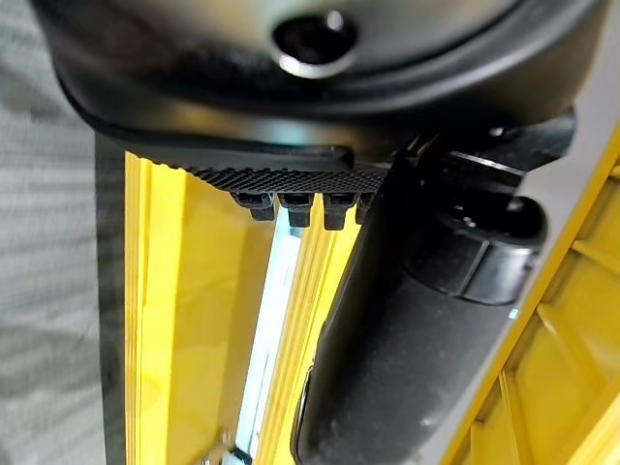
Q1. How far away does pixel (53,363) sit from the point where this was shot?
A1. Pixel (53,363) sits 72.1 centimeters from the camera.

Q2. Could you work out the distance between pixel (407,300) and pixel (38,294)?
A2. The Euclidean distance from pixel (407,300) to pixel (38,294) measures 86.9 centimeters.

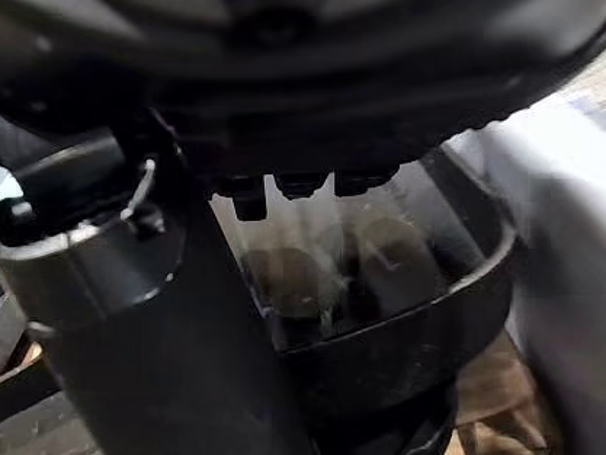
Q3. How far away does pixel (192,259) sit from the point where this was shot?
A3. Pixel (192,259) sits 6.3 centimeters from the camera.

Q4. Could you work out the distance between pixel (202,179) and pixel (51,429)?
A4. The Euclidean distance from pixel (202,179) to pixel (51,429) measures 18.7 centimeters.

